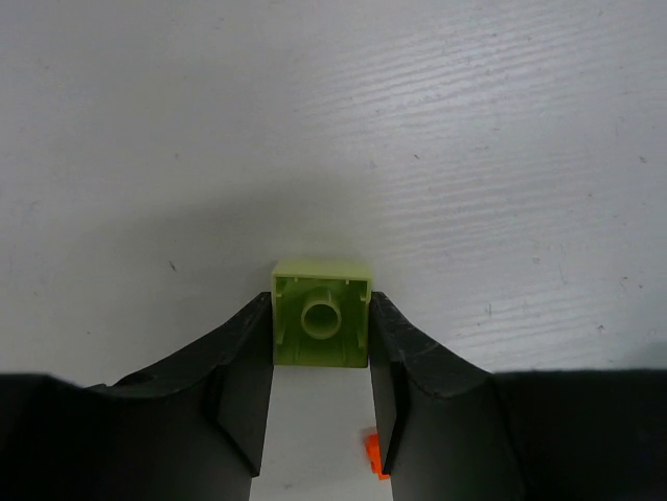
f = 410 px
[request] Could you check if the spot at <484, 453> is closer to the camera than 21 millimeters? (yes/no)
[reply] no
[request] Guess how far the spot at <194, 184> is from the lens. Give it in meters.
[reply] 0.145 meters
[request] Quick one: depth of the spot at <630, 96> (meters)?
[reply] 0.138 meters
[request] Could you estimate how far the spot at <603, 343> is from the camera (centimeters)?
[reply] 15.6 centimeters
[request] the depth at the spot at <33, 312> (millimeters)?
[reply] 155 millimeters
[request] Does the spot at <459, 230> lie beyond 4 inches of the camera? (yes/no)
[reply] yes
